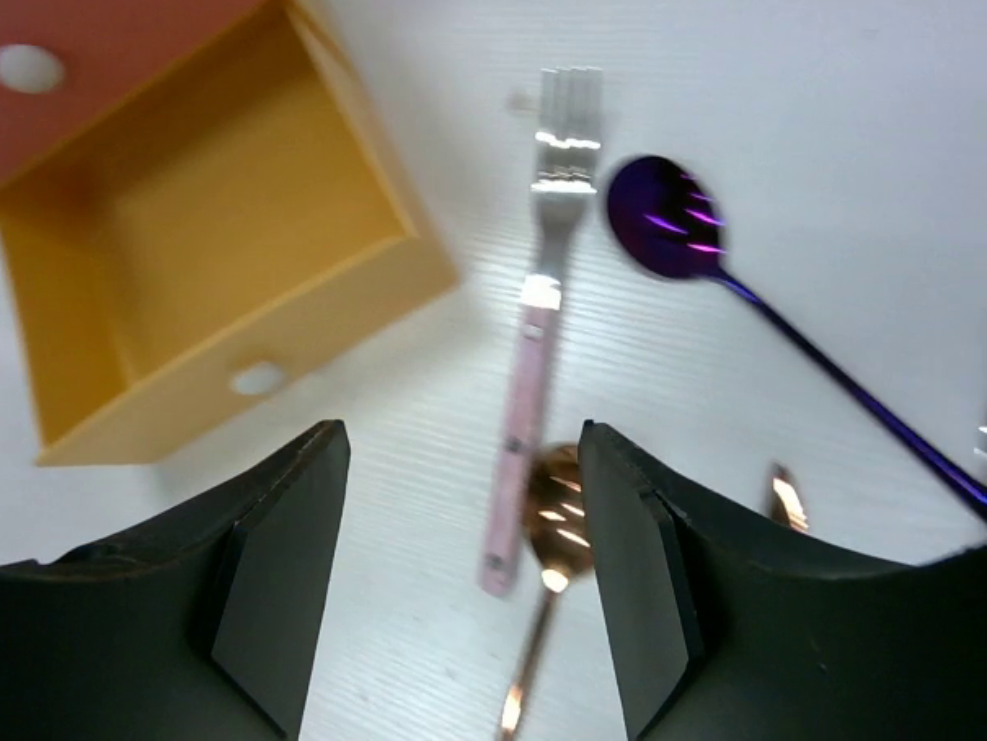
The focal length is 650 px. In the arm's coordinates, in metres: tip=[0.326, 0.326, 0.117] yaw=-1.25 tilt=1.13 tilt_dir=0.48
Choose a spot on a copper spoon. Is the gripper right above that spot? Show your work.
Copper spoon: at (553, 513)
Going straight down, the gripper lands at: (547, 462)
Gap right in the picture ≈ 0.002 m
Gap up in the picture ≈ -0.017 m
Picture right, in the arm's axes = (cos(yaw), sin(yaw)) = (cos(-1.25), sin(-1.25)) = (0.315, -0.949)
Picture up, in the arm's axes = (-sin(yaw), cos(yaw)) = (0.949, 0.315)
Move = gap right * picture right + gap up * picture up = 0.002 * (0.315, -0.949) + (-0.017) * (0.949, 0.315) = (-0.016, -0.007) m
New position = tip + move = (0.326, 0.326) + (-0.016, -0.007) = (0.310, 0.319) m
Distance to move = sqrt((-0.016)^2 + (-0.007)^2) = 0.017 m
Lined up (within 0.02 m)? 0.017 < 0.02, so yes
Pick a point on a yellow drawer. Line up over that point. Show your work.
Yellow drawer: at (230, 226)
Going straight down, the gripper lands at: (547, 462)
Gap right in the picture ≈ -0.165 m
Gap up in the picture ≈ 0.126 m
Picture right, in the arm's axes = (cos(yaw), sin(yaw)) = (cos(-1.25), sin(-1.25)) = (0.315, -0.949)
Picture up, in the arm's axes = (-sin(yaw), cos(yaw)) = (0.949, 0.315)
Move = gap right * picture right + gap up * picture up = -0.165 * (0.315, -0.949) + 0.126 * (0.949, 0.315) = (0.068, 0.196) m
New position = tip + move = (0.326, 0.326) + (0.068, 0.196) = (0.394, 0.522) m
Distance to move = sqrt(0.068^2 + 0.196^2) = 0.207 m
Lined up before the move (within 0.02 m)? 0.207 >= 0.02, so no
